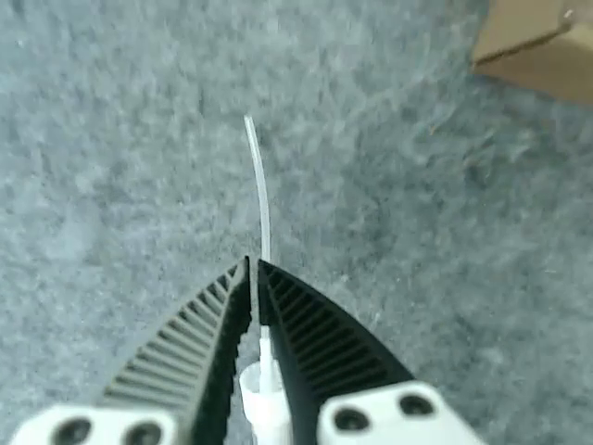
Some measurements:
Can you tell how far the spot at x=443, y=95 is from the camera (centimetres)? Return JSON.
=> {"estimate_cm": 15.5}
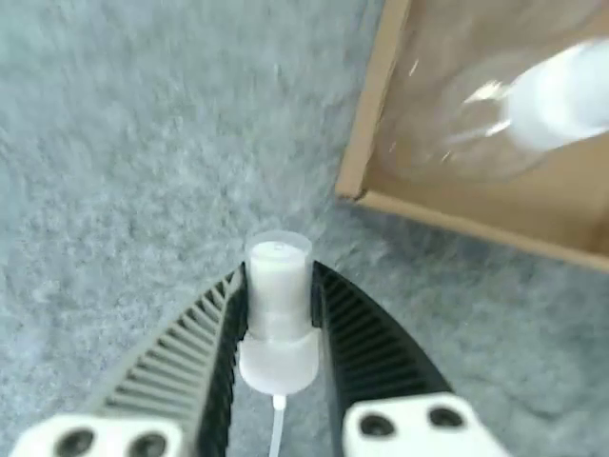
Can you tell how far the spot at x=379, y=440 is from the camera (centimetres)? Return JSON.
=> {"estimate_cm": 7.2}
